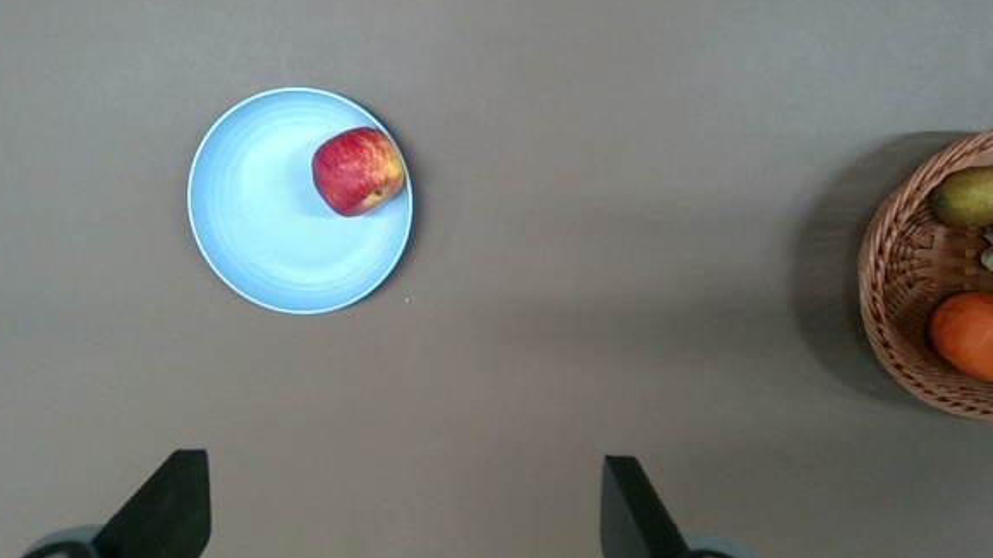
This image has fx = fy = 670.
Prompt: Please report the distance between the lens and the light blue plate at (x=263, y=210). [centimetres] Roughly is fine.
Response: 60 centimetres

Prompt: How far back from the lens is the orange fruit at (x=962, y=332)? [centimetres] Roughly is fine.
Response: 53 centimetres

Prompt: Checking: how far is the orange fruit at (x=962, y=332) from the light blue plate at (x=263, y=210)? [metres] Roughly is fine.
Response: 0.59 metres

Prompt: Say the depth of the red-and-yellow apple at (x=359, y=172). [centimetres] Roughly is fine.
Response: 53 centimetres

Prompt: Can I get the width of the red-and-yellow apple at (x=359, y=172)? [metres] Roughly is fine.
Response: 0.07 metres

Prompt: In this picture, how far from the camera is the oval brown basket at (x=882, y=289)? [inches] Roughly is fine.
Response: 21 inches

